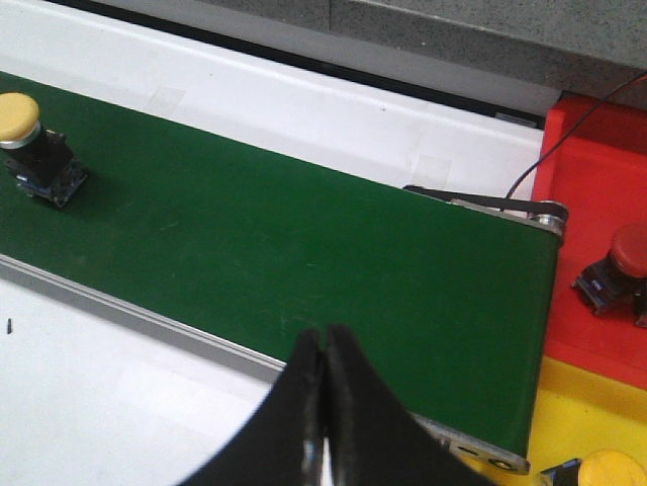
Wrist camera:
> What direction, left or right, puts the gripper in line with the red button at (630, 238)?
Measured against the claw, the red button at (630, 238) lies right.
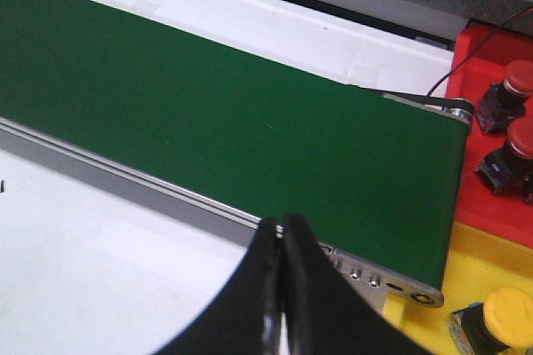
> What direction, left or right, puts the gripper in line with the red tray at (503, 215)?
Measured against the claw, the red tray at (503, 215) lies right.
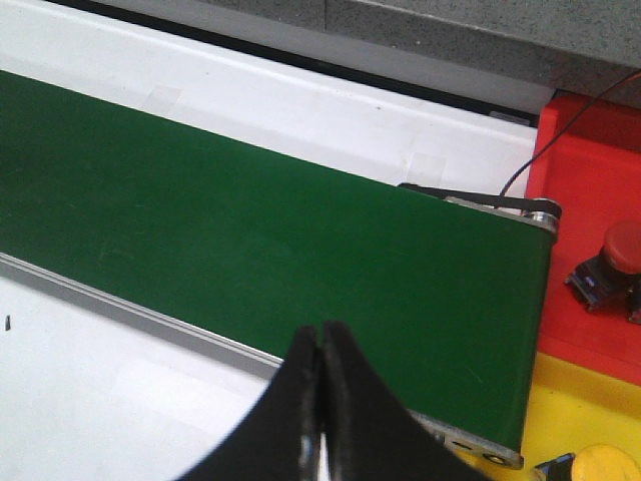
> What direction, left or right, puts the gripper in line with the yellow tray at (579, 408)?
Measured against the claw, the yellow tray at (579, 408) lies right.
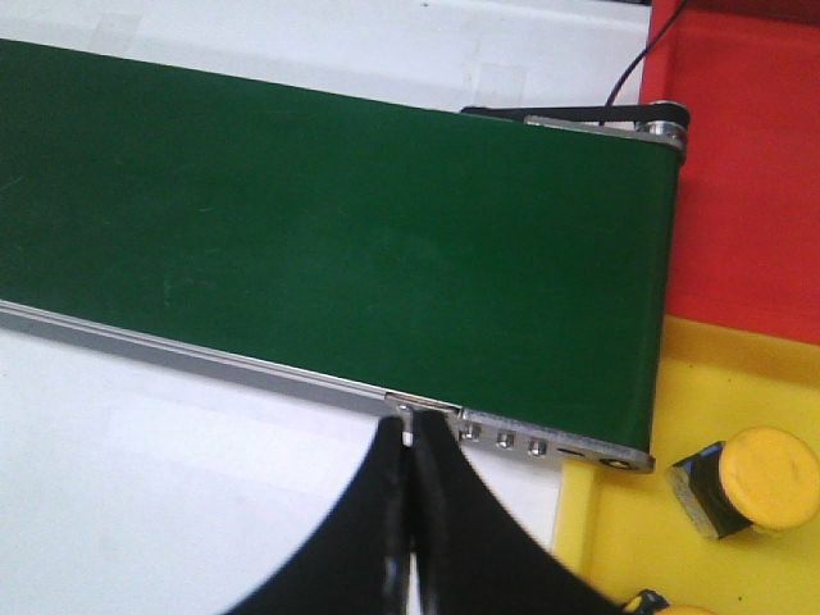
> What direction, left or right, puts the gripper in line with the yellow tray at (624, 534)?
Measured against the claw, the yellow tray at (624, 534) lies right.
